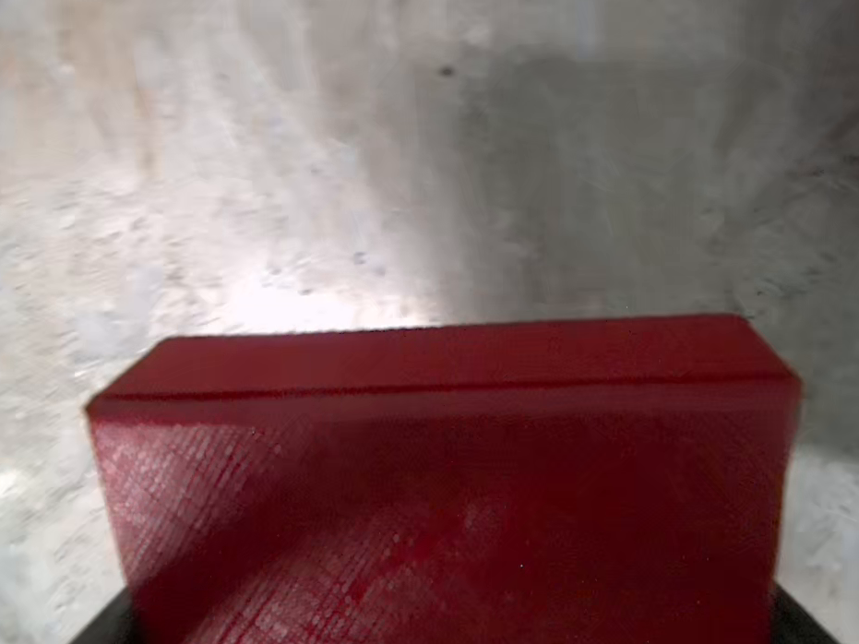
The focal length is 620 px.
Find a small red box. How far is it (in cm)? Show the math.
Location: (450, 532)
Endpoints: (125, 572), (774, 562)
Span in pixels = √((774 − 125)² + (572 − 562)²) = 649 px
Physical span ≈ 7.5 cm
Depth = focal length × physical span / span in pixels = 620 × 7.5 / 649 = 7.2 cm
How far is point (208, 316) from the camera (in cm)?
15.9
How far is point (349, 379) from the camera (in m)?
0.070
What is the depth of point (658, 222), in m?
0.117
